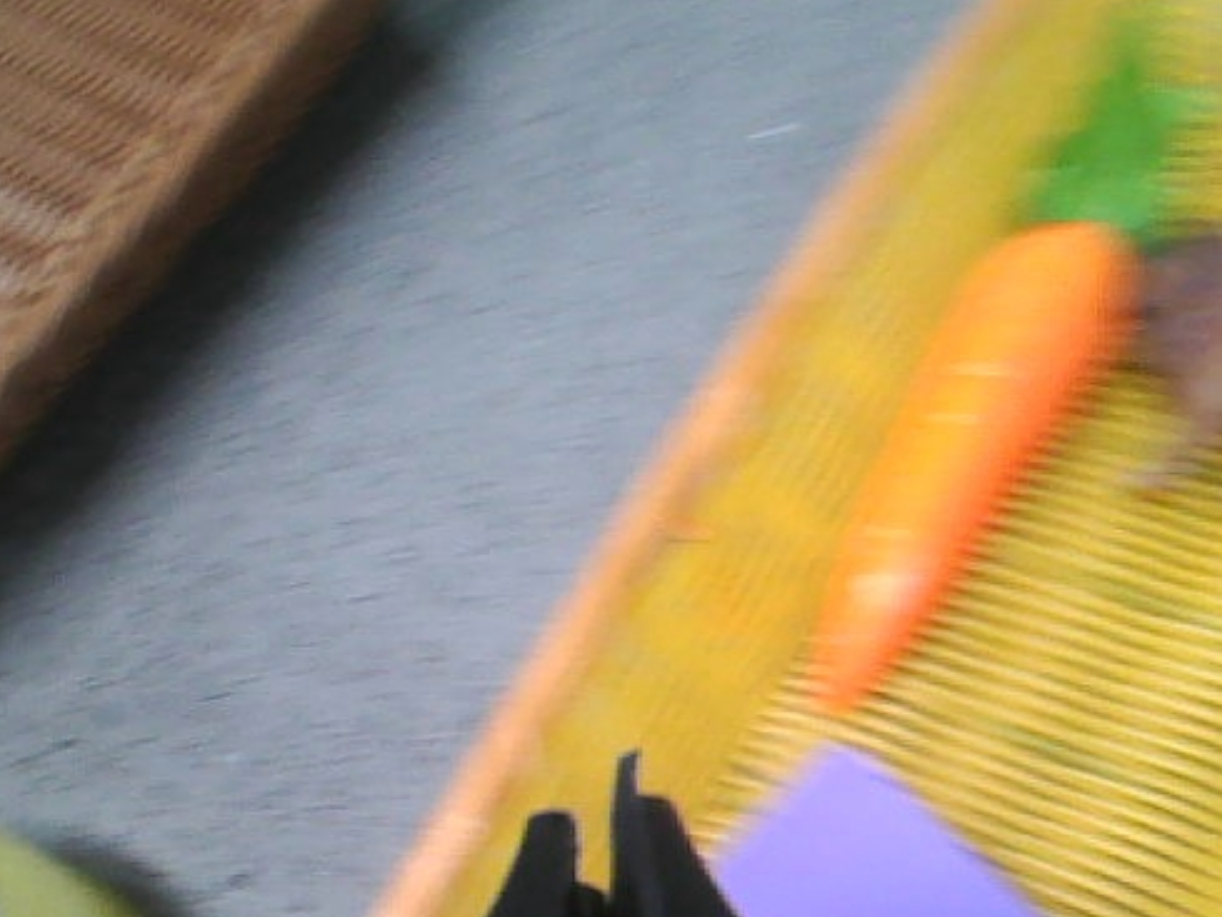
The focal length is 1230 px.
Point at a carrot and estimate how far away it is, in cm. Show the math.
Pixel: (963, 470)
Opposite edges: (812, 676), (1176, 99)
Apparent size = sqrt((1176 - 812)**2 + (676 - 99)**2) = 682 px
True size ~ 17.4 cm
Distance from the camera = focal length * true size / apparent size = 1230 * 17.4 / 682 = 31.4 cm
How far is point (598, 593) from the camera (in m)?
0.279
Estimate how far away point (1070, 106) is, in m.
0.350
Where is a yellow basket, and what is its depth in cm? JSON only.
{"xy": [615, 598], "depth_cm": 27.9}
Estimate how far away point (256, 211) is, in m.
0.423
